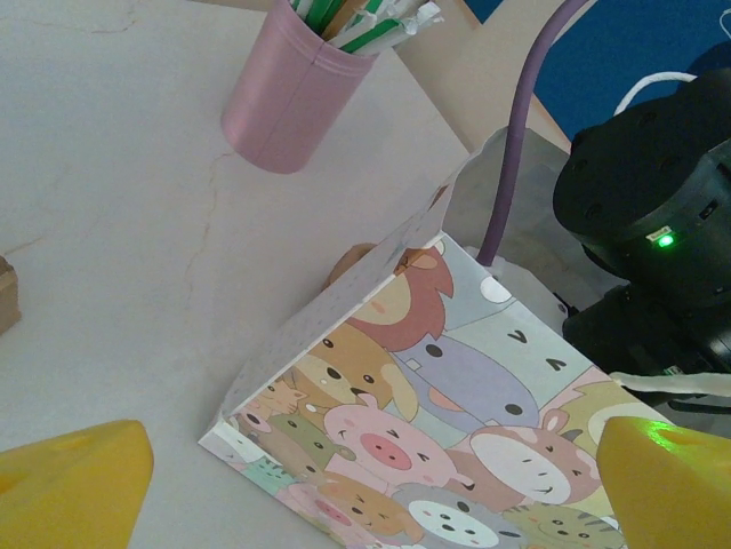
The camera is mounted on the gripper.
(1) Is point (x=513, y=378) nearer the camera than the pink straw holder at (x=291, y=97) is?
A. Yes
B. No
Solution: A
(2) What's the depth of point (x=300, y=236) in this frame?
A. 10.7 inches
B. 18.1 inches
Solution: B
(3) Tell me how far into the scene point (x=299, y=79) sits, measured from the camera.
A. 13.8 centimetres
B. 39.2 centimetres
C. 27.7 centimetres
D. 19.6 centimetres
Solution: B
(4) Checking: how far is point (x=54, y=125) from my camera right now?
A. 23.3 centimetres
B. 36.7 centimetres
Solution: B
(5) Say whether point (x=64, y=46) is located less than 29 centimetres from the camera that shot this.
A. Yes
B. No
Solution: B
